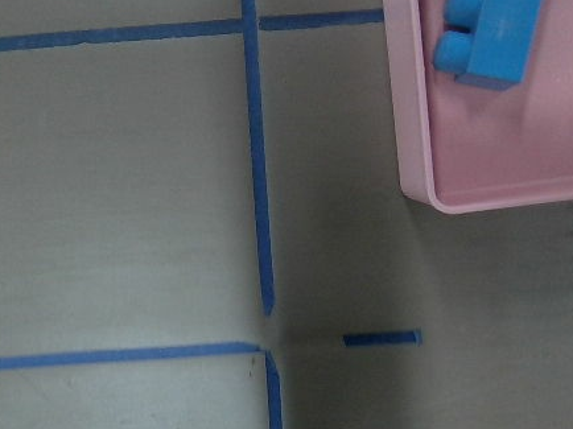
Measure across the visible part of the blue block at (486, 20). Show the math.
Actual size: about 5.9 cm
Endpoints: (445, 11), (534, 31)
Size in the image = sqrt((534 - 445)^2 + (31 - 11)^2) = 91 px
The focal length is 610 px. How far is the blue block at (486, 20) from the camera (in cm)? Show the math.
Depth = focal length * actual size / size in the image = 610 * 5.9 / 91 = 39.5 cm
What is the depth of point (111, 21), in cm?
44.3
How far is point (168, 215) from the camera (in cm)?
46.1
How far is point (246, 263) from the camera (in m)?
0.47
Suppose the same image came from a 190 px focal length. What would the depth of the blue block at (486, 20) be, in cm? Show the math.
Depth = focal length * actual size / size in the image = 190 * 5.9 / 91 = 12.3 cm
